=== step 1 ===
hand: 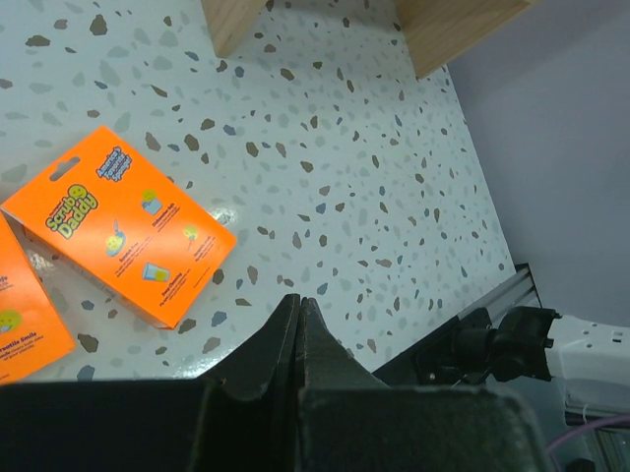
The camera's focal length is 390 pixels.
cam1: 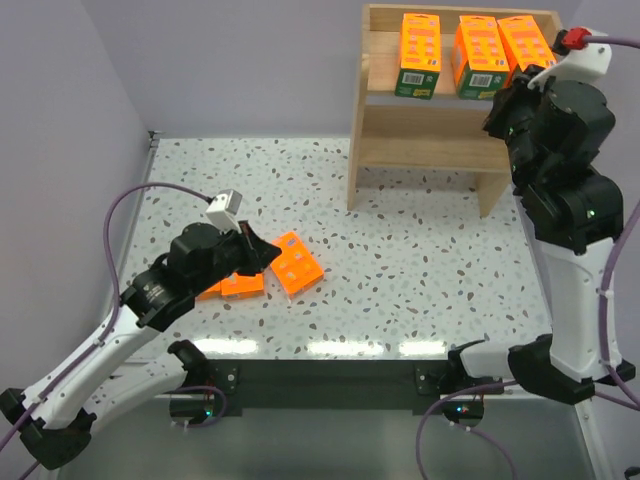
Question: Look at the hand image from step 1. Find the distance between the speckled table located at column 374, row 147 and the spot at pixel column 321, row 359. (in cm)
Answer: 52.3 cm

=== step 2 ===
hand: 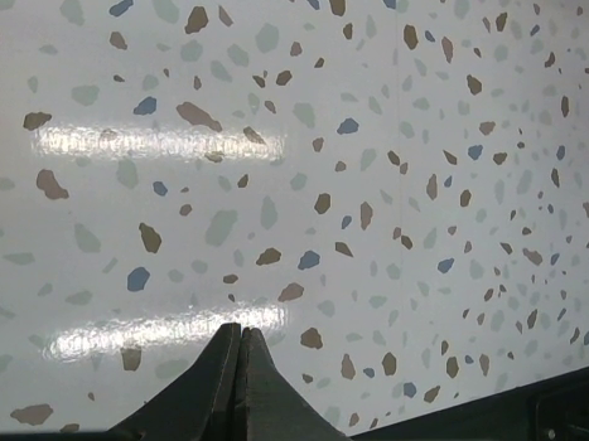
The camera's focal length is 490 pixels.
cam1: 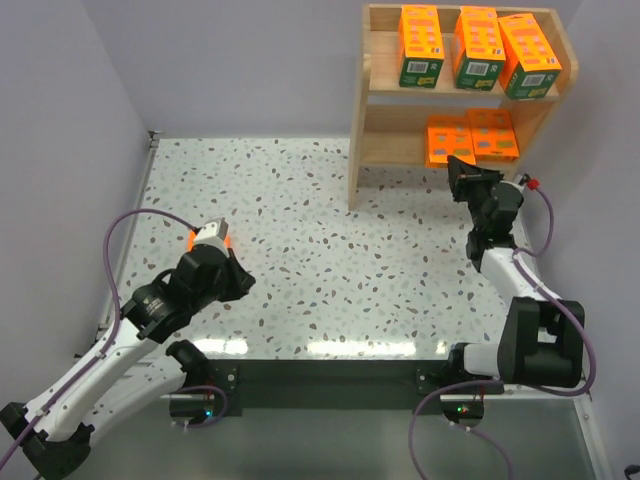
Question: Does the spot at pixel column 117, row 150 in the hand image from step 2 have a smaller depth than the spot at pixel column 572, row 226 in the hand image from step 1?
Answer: yes

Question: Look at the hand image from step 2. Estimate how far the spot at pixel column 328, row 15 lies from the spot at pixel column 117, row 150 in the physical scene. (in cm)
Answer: 18.2 cm

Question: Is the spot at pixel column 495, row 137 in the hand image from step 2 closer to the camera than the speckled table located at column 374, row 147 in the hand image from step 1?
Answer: yes

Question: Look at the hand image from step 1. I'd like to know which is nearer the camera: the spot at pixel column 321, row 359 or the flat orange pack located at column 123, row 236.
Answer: the spot at pixel column 321, row 359

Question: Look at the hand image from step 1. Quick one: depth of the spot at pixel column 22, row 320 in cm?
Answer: 26.0 cm

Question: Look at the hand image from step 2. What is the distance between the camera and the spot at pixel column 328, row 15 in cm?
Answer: 36.1 cm

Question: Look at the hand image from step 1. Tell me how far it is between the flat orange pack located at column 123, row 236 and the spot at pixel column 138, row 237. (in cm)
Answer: 1.1 cm

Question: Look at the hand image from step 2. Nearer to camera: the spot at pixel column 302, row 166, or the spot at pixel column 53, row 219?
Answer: the spot at pixel column 53, row 219

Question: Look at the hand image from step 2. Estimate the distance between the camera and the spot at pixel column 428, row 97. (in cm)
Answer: 40.9 cm

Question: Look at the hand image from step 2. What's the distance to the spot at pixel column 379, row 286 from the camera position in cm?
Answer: 38.2 cm

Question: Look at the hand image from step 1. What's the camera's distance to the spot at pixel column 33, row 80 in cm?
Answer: 33.1 cm

